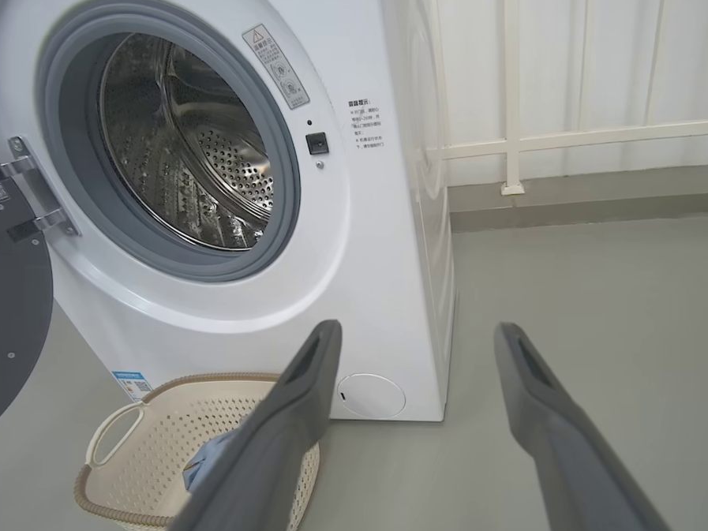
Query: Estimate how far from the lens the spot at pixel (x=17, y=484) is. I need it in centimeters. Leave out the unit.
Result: 70.3
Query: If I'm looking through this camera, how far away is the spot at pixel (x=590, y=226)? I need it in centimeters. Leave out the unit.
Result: 101.8
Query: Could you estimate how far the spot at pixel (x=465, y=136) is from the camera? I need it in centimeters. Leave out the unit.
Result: 114.3
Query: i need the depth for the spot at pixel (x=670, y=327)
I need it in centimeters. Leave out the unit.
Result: 64.7
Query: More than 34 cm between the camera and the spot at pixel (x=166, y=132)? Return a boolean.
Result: True
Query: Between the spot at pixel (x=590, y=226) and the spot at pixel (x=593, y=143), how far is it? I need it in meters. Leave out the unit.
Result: 0.239
